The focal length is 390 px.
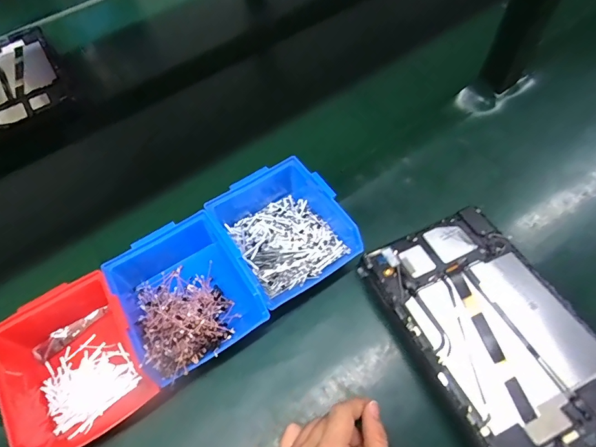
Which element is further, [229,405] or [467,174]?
[467,174]

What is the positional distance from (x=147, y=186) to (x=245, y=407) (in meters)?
0.402

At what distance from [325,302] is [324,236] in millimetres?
77

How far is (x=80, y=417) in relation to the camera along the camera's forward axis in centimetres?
36.4

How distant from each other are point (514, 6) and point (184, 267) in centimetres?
77.7

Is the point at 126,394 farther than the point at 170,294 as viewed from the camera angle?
No

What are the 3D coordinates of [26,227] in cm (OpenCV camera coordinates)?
(-41.3, 0.6, 57.1)

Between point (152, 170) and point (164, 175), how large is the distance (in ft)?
0.072

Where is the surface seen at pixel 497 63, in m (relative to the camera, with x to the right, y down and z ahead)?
(0.481, -0.386, 0.958)

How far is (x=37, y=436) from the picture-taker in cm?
35.5

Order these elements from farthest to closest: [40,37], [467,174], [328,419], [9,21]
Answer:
[9,21] > [40,37] > [467,174] > [328,419]

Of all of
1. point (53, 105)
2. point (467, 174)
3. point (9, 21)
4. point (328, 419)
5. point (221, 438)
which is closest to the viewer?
point (328, 419)

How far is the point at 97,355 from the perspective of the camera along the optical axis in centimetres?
39.5

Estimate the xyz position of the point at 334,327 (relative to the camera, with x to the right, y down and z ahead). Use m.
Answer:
(0.039, 0.114, 0.423)

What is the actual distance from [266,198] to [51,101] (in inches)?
15.62

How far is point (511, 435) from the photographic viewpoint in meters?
0.323

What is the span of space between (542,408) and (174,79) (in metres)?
0.792

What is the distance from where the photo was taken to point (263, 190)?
483mm

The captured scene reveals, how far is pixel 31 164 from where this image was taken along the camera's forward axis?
1.875ft

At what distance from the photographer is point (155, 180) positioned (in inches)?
24.85

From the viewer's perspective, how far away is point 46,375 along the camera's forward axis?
1.273ft

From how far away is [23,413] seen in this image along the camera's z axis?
362mm

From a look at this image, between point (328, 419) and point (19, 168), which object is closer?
point (328, 419)
